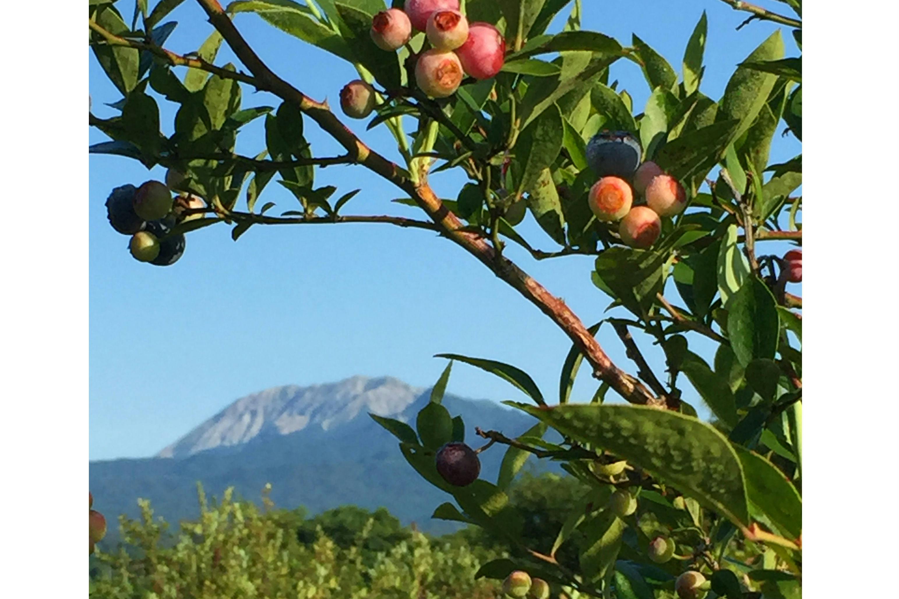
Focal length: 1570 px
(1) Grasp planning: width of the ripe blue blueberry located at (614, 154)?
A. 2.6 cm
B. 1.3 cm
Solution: B.
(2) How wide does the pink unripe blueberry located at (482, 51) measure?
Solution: 1.3 cm
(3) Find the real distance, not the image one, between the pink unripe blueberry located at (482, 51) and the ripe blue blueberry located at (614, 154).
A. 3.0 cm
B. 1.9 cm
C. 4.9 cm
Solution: C.
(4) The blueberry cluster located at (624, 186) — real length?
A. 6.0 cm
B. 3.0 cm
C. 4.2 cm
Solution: B.
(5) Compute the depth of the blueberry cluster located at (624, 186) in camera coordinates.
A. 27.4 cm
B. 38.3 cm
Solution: B.
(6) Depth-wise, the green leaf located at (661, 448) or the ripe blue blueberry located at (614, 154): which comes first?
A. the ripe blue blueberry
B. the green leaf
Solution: B.
